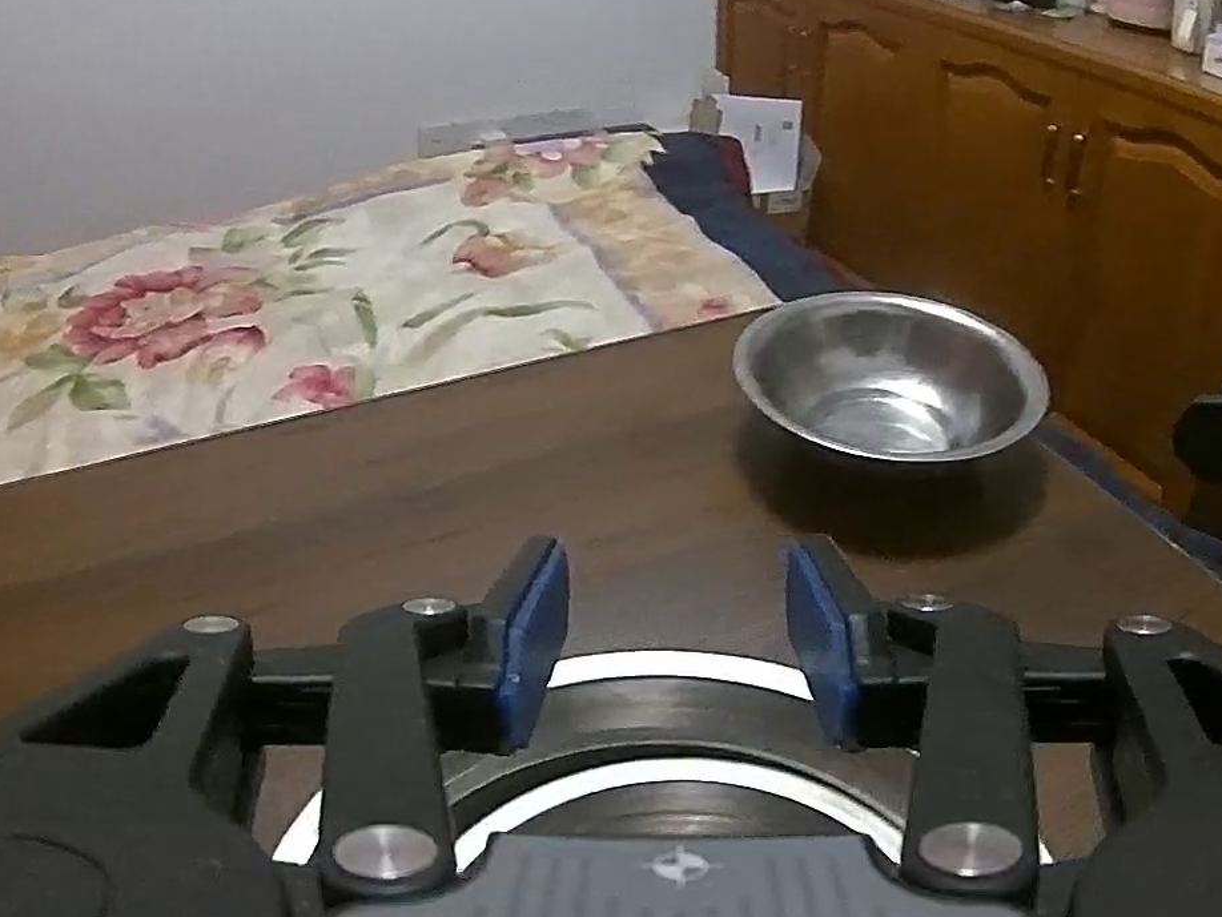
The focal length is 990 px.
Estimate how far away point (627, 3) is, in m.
2.261
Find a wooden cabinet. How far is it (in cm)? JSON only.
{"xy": [1053, 151], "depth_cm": 149.0}
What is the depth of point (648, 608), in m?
0.340
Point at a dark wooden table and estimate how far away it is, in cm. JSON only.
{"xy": [281, 567], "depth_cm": 34.7}
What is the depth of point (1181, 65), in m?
1.338
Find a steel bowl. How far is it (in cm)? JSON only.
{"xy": [888, 389], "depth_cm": 46.0}
